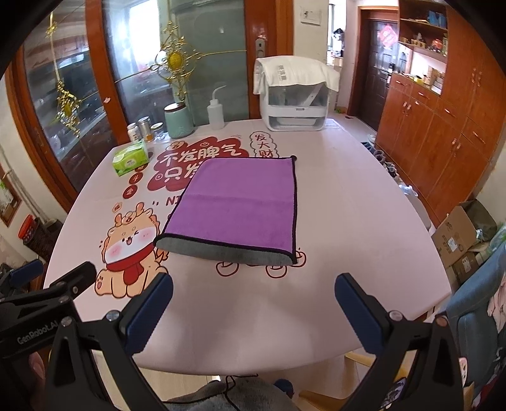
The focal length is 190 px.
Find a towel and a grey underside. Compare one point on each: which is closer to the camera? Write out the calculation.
Towel: pixel (236, 211), depth: about 44.3 cm
Grey underside: pixel (187, 247), depth: about 37.2 cm
Compare the depths: 37.2 < 44.3
Closer to the camera: grey underside
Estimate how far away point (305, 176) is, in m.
0.526
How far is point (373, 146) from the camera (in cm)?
203.8
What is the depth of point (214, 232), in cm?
40.9
